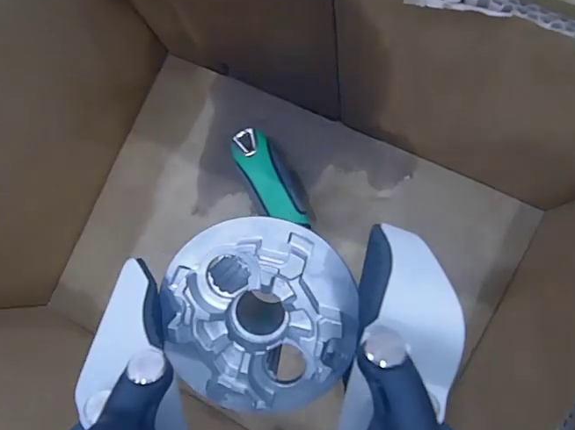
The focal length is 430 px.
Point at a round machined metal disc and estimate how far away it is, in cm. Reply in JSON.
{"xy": [238, 328], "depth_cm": 10.4}
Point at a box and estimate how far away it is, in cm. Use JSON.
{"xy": [520, 36], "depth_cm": 13.6}
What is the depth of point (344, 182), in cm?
28.9
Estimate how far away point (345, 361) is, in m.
0.10
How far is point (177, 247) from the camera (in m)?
0.31
